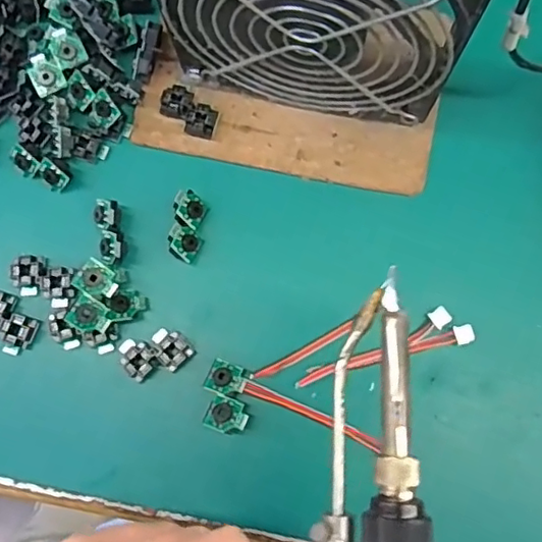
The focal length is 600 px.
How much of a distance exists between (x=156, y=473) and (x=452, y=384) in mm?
139

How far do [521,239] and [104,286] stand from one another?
0.634 feet

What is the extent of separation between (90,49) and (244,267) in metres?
0.13

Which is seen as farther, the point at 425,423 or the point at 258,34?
the point at 425,423

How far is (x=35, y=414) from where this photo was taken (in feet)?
0.91

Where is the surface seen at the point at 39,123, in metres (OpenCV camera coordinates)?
(-0.112, -0.071, 0.289)

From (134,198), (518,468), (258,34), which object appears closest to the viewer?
(258,34)

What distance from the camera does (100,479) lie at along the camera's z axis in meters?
0.27

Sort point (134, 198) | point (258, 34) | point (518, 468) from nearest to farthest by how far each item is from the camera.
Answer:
1. point (258, 34)
2. point (518, 468)
3. point (134, 198)

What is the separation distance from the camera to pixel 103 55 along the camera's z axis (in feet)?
0.94

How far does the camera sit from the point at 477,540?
26.1 centimetres

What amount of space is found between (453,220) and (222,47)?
132 millimetres

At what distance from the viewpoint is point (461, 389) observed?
0.27 metres

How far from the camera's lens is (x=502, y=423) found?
0.878 feet

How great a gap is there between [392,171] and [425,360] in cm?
9.0

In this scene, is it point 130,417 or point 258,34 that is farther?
point 130,417

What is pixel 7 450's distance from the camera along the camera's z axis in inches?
10.77

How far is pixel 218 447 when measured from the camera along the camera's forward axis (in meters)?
0.27

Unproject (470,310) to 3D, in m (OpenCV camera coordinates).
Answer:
(0.091, 0.018, 0.273)

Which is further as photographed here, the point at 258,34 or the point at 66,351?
the point at 66,351

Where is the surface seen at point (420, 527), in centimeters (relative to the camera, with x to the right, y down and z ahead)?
(4.2, 7.2, 16.9)

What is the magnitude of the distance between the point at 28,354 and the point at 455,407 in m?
0.20

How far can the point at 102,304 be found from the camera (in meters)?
0.27
